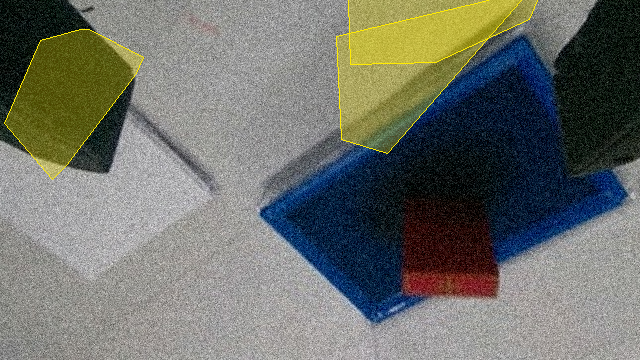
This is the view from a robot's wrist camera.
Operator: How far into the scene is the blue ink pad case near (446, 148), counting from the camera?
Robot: Somewhere near 17.0 centimeters.
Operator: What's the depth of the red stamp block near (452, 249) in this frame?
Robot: 15.3 centimeters.
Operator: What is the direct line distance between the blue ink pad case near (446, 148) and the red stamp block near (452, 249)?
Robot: Roughly 3.9 centimeters.
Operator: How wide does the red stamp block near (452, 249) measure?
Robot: 3.2 centimeters or so.
